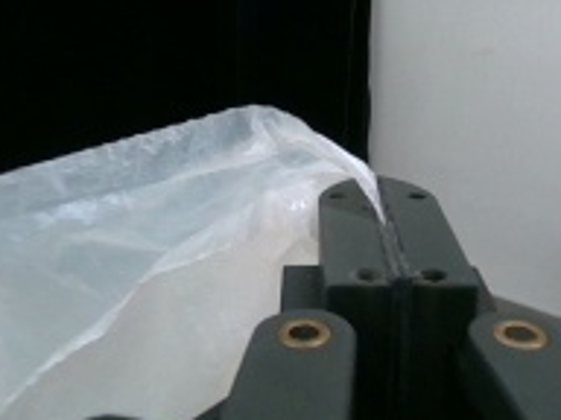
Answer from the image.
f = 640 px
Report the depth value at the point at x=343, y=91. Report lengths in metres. 1.75
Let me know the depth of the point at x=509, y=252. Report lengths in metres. 1.89
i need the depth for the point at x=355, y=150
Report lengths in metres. 2.00
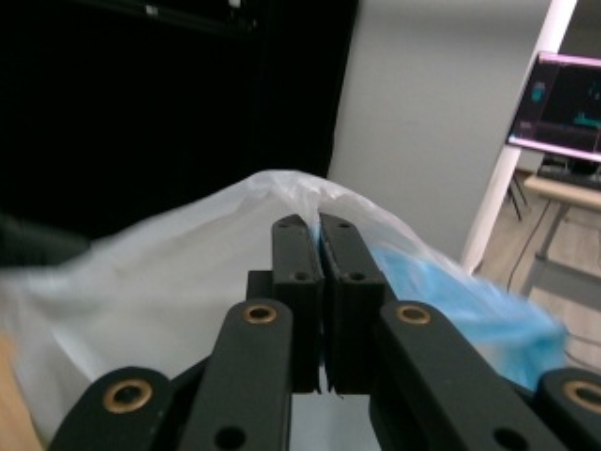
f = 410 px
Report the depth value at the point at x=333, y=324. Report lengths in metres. 0.08
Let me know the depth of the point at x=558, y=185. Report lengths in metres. 1.45
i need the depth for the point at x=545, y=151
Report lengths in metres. 1.63
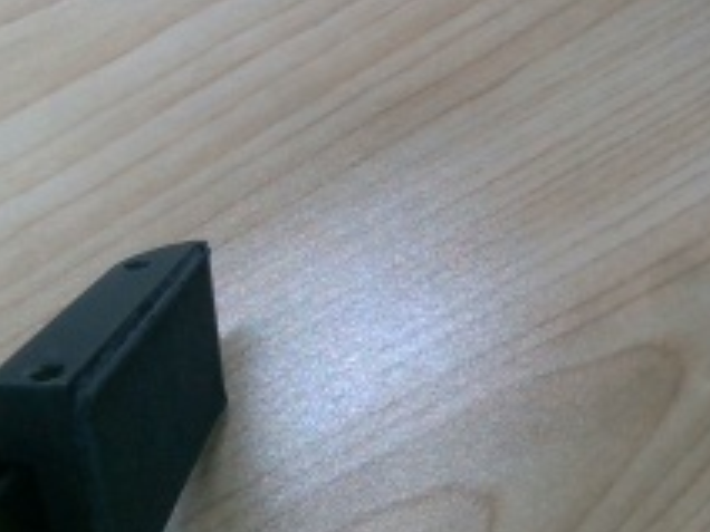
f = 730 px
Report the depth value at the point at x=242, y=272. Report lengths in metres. 0.12
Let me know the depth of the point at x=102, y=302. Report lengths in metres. 0.08
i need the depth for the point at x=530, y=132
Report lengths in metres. 0.12
